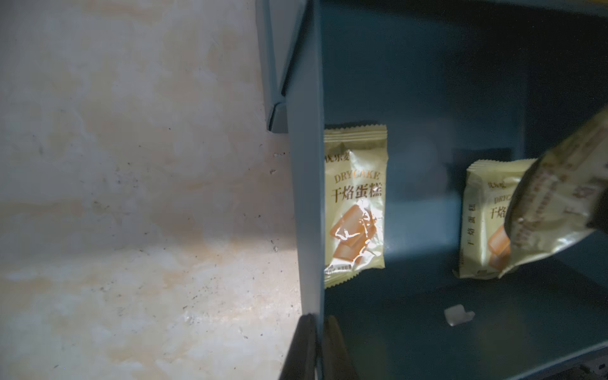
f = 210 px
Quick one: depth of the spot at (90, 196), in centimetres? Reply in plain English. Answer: I'd estimate 15.6cm.
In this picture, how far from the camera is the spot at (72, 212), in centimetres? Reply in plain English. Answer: I'd estimate 15.4cm.
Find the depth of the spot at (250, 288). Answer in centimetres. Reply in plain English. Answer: 18.8cm or so.
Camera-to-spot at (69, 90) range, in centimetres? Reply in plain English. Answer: The camera is 15.3cm from the spot at (69, 90).
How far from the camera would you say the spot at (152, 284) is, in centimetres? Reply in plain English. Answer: Estimated at 16.8cm.
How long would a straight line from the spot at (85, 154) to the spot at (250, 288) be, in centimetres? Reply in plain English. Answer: approx 15.7cm
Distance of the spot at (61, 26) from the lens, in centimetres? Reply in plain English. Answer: It's roughly 15.1cm from the lens.
